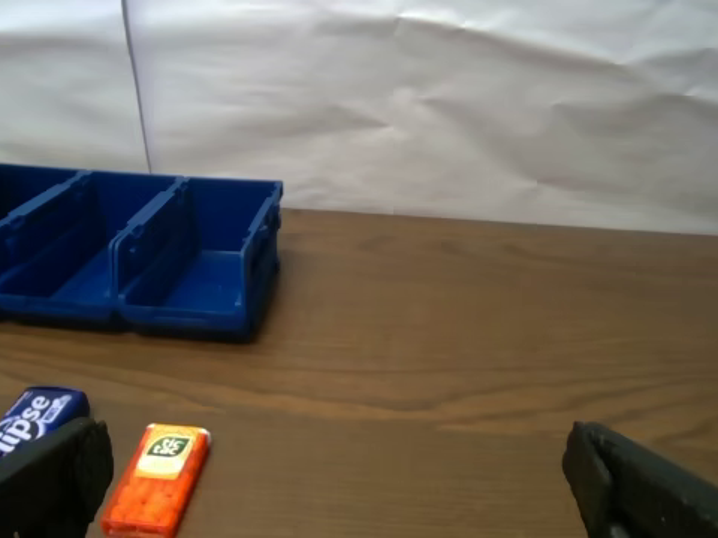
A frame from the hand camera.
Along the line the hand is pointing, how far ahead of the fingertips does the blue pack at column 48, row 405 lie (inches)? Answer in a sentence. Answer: I'd say 5.6 in.
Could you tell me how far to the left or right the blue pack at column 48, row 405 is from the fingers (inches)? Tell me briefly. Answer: From here, 7.0 in left.
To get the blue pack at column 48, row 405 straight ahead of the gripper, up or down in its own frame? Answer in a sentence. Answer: It's down in the gripper's frame.
